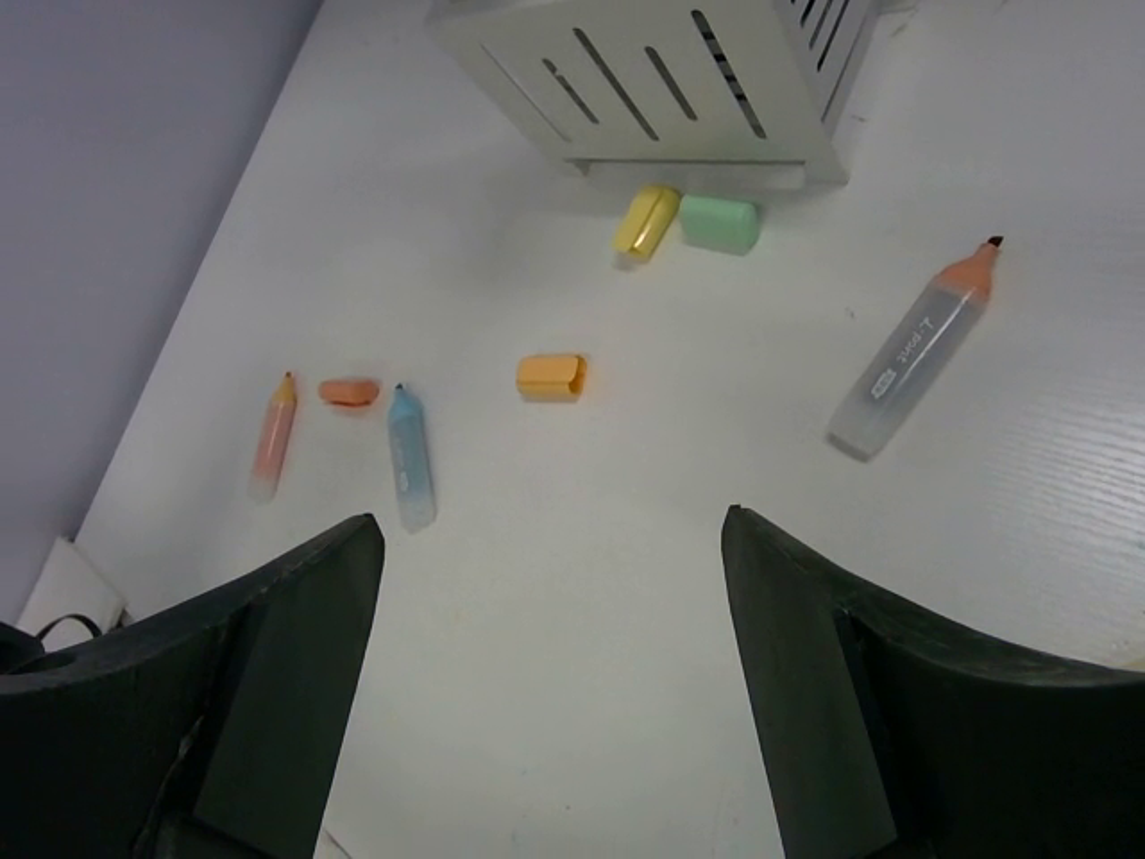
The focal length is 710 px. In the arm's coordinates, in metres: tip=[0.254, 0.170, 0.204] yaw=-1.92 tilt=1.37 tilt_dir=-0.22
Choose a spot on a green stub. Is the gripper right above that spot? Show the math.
Green stub: at (718, 224)
Where the gripper would land: (814, 644)
Error right in the image ≈ -0.007 m
Error up in the image ≈ 0.202 m
Image right, in the arm's axes = (cos(yaw), sin(yaw)) = (cos(-1.92), sin(-1.92)) = (-0.342, -0.940)
Image up, in the arm's axes = (-sin(yaw), cos(yaw)) = (0.940, -0.342)
Move = error right × image right + error up × image up = -0.007 × (-0.342, -0.940) + 0.202 × (0.940, -0.342) = (0.192, -0.063) m
Target = tip + move = (0.254, 0.170) + (0.192, -0.063) = (0.446, 0.107) m
Distance to move = √(0.192² + (-0.063)²) = 0.202 m
Lined up (within 0.02 m)? 0.202 ≥ 0.02, so no
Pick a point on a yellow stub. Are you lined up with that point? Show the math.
Yellow stub: at (653, 210)
Where the gripper would land: (814, 644)
Error right in the image ≈ -0.042 m
Error up in the image ≈ 0.230 m
Image right, in the arm's axes = (cos(yaw), sin(yaw)) = (cos(-1.92), sin(-1.92)) = (-0.342, -0.940)
Image up, in the arm's axes = (-sin(yaw), cos(yaw)) = (0.940, -0.342)
Move = error right × image right + error up × image up = -0.042 × (-0.342, -0.940) + 0.230 × (0.940, -0.342) = (0.231, -0.039) m
Target = tip + move = (0.254, 0.170) + (0.231, -0.039) = (0.485, 0.131) m
Distance to move = √(0.231² + (-0.039)²) = 0.234 m
Lined up (within 0.02 m)? 0.234 ≥ 0.02, so no
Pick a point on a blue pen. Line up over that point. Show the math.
Blue pen: at (407, 419)
Where the gripper would land: (814, 644)
Error right in the image ≈ -0.227 m
Error up in the image ≈ 0.160 m
Image right, in the arm's axes = (cos(yaw), sin(yaw)) = (cos(-1.92), sin(-1.92)) = (-0.342, -0.940)
Image up, in the arm's axes = (-sin(yaw), cos(yaw)) = (0.940, -0.342)
Move = error right × image right + error up × image up = -0.227 × (-0.342, -0.940) + 0.160 × (0.940, -0.342) = (0.228, 0.159) m
Target = tip + move = (0.254, 0.170) + (0.228, 0.159) = (0.482, 0.329) m
Distance to move = √(0.228² + 0.159²) = 0.278 m
Lined up before the move (within 0.02 m)? 0.278 ≥ 0.02, so no
